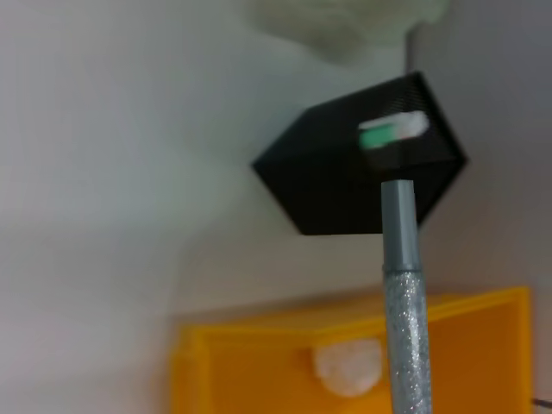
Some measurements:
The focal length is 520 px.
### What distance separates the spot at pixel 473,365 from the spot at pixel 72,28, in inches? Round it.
14 inches

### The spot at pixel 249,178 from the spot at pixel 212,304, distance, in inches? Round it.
4 inches

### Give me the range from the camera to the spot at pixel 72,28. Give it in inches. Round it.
12 inches

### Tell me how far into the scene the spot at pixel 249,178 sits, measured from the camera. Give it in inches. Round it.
15 inches

